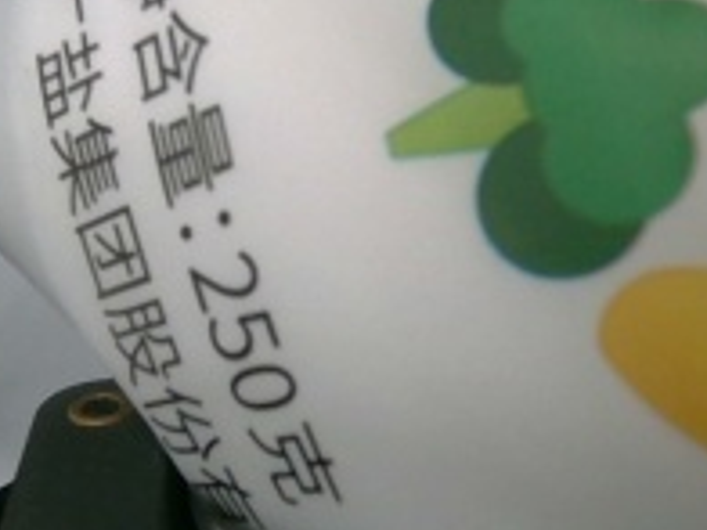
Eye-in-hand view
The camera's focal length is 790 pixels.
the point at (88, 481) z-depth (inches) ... 3.2
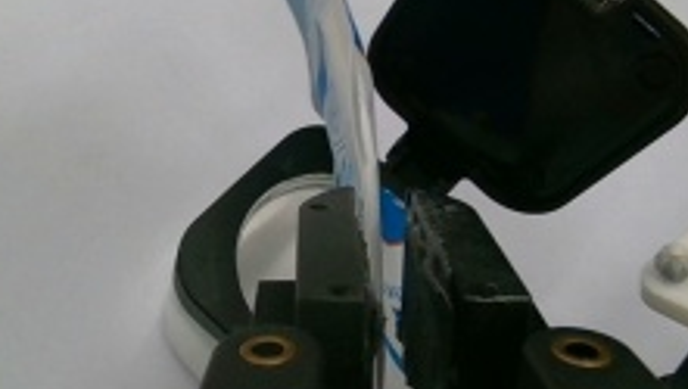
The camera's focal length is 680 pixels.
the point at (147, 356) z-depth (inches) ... 9.6
